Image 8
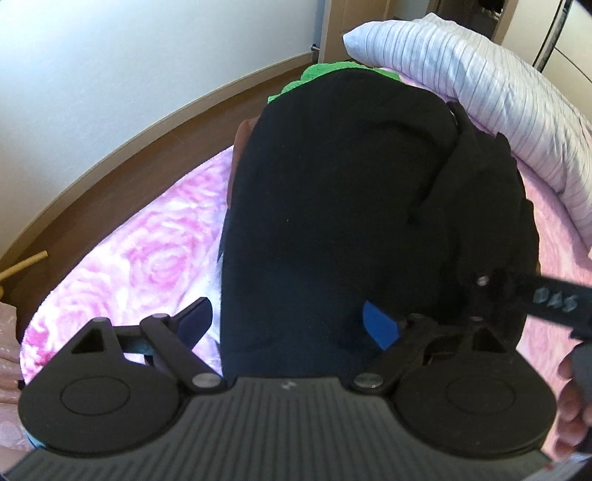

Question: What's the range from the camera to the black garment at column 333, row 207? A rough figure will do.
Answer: approx. 19 centimetres

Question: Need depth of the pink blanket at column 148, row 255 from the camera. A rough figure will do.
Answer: approx. 25 centimetres

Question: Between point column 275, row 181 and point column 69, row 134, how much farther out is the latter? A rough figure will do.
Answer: approx. 55 centimetres

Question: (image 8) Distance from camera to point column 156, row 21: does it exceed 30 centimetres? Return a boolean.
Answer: true

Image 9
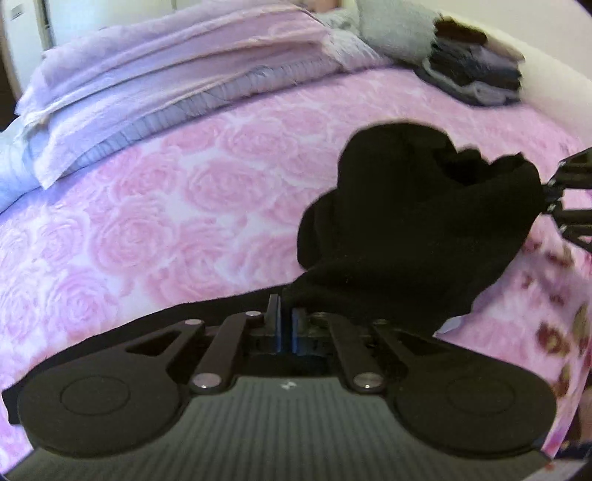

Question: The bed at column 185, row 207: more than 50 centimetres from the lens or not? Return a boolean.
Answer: false

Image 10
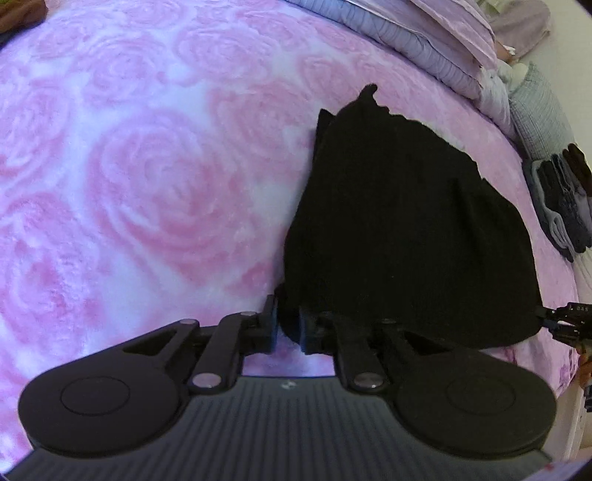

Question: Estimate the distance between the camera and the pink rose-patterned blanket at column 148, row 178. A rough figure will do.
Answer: approx. 16 centimetres

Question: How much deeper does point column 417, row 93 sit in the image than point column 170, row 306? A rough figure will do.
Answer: approx. 30 centimetres

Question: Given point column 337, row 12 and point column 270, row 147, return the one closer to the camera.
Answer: point column 270, row 147

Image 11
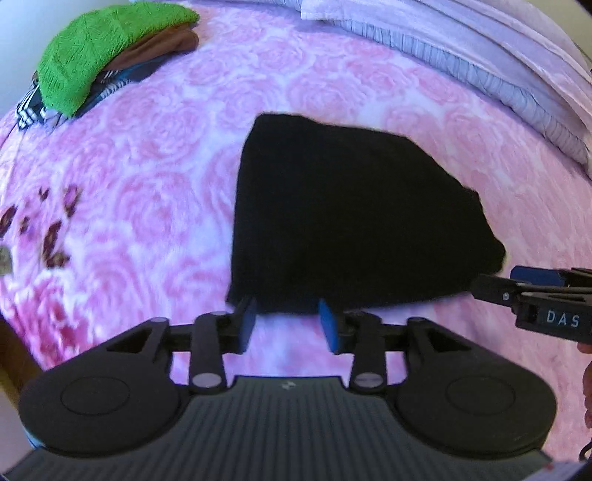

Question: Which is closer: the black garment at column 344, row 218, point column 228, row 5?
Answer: the black garment at column 344, row 218

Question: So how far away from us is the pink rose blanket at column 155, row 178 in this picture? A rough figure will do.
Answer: approx. 30 centimetres

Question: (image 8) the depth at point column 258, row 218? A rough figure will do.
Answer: approx. 20 centimetres

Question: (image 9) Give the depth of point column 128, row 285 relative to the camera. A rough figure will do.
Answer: approx. 24 centimetres

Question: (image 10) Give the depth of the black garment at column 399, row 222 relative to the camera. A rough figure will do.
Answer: approx. 22 centimetres

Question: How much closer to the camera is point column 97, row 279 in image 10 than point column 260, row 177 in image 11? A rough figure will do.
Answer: 16 centimetres

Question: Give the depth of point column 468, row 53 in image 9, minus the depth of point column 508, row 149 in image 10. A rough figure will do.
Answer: -10 centimetres

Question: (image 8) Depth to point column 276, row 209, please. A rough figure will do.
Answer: approx. 20 centimetres

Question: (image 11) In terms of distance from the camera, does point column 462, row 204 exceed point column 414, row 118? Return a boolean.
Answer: false

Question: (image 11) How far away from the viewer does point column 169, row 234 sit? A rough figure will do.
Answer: approx. 28 centimetres

